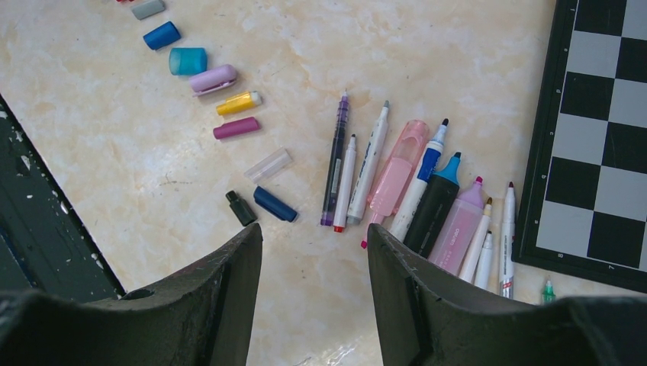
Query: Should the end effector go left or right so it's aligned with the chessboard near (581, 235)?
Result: Right.
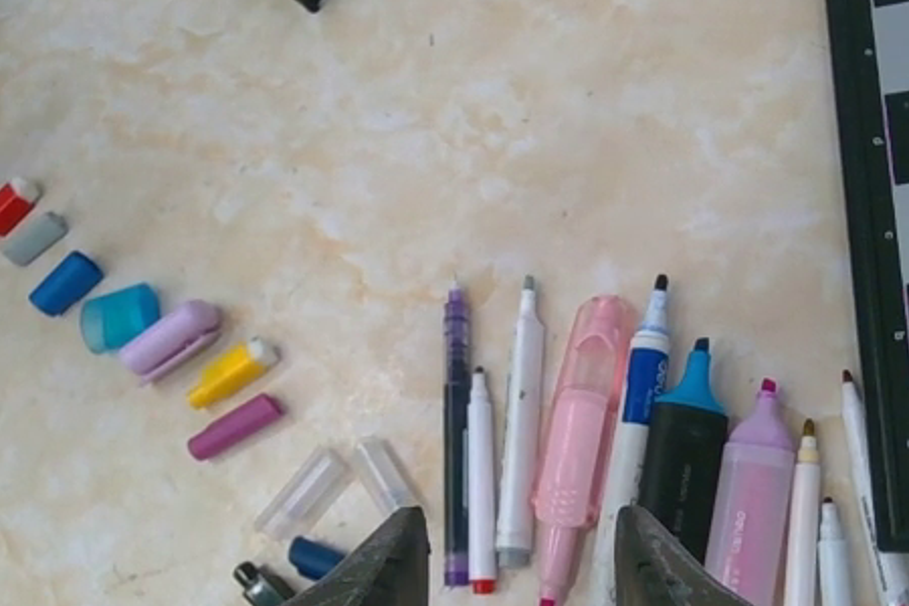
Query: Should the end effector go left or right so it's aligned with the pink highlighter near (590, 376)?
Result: Right.
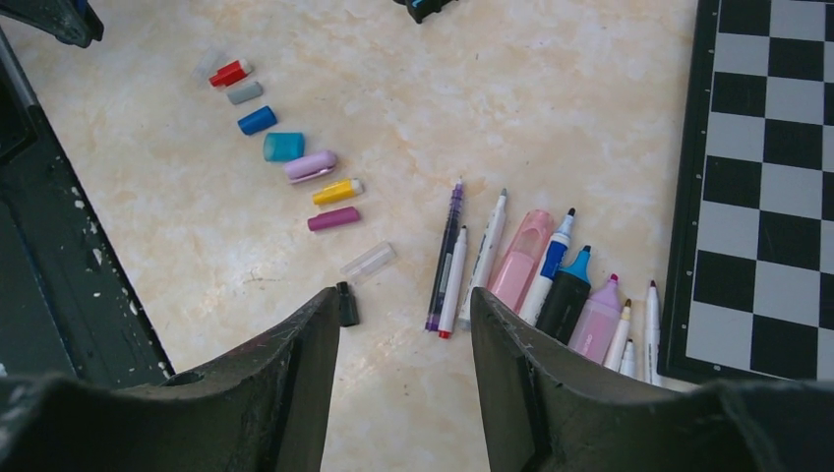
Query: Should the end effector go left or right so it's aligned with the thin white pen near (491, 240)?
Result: Right.
